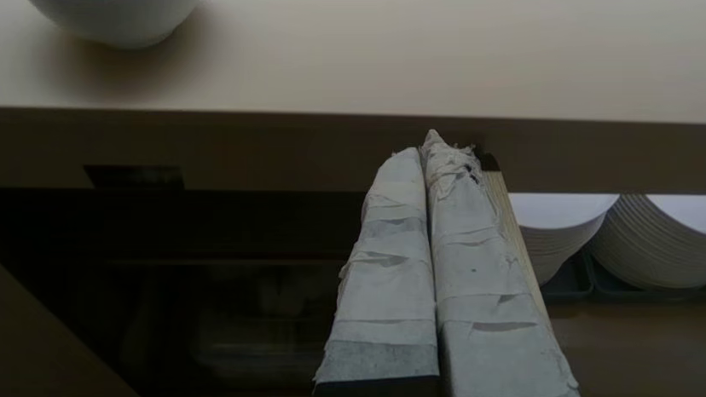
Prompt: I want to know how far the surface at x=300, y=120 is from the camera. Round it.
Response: 33cm.

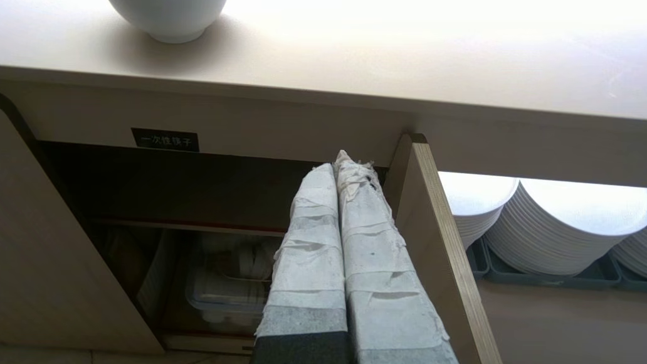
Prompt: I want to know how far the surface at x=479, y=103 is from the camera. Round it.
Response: 36cm.

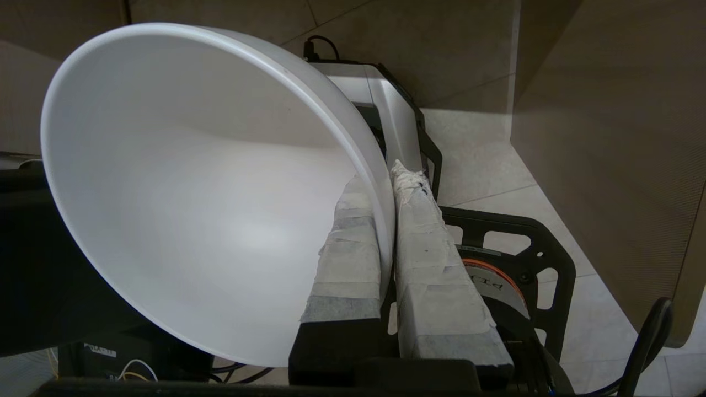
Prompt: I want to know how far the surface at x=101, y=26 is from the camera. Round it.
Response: 111cm.

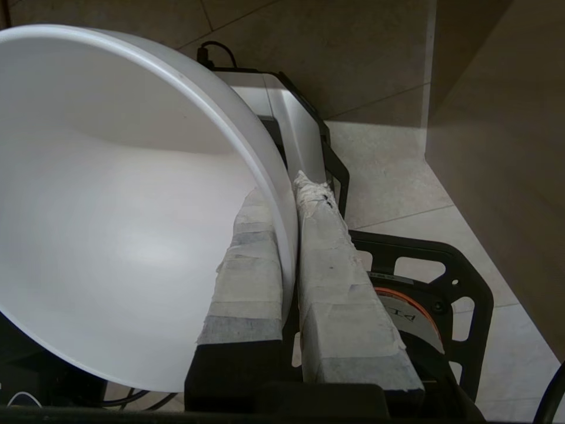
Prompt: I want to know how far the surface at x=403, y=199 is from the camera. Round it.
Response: 106cm.

